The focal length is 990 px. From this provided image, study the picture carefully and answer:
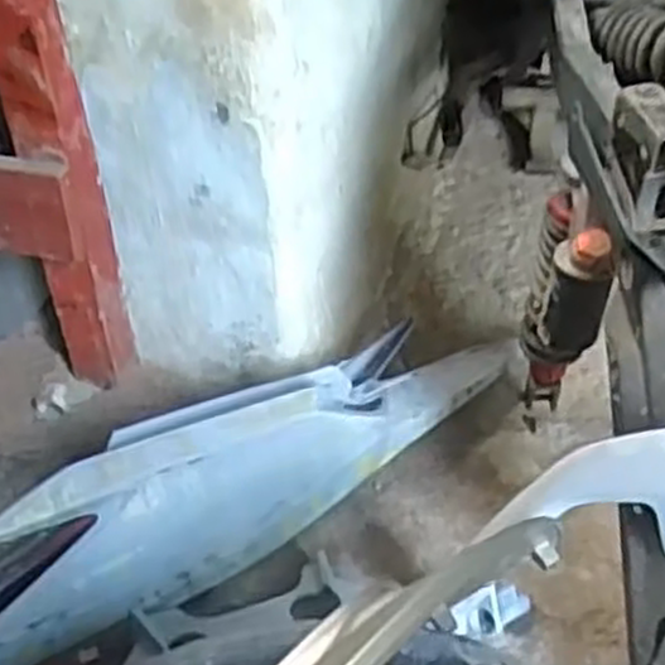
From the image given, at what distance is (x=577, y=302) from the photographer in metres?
0.815

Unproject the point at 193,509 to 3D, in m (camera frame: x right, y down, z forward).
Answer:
(-0.118, 0.150, 0.826)

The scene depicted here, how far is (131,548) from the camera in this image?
0.806 m

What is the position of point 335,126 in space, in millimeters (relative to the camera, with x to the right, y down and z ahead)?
(2, -197, 978)

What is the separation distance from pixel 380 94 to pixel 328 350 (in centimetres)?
30.4

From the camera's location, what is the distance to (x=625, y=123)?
69.0 cm

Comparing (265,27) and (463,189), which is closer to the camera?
(265,27)

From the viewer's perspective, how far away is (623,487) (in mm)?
681

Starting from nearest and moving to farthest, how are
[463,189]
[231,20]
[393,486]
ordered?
[231,20] < [393,486] < [463,189]

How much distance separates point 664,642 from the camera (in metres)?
0.727

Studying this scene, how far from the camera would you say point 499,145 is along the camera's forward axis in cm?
139.4

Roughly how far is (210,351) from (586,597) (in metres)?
0.440

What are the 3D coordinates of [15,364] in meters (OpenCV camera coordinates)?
(-0.347, 0.035, 1.078)

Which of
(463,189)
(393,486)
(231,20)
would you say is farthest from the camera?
(463,189)

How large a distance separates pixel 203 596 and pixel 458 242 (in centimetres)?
58.8

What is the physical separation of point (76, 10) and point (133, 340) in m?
0.334

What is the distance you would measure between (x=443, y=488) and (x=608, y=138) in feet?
1.287

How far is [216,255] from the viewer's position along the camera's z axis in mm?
958

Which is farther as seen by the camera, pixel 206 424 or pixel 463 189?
pixel 463 189

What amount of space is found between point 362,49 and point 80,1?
0.313m

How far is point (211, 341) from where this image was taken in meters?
1.017

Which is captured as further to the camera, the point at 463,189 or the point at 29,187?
the point at 463,189

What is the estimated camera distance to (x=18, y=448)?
39.75 inches
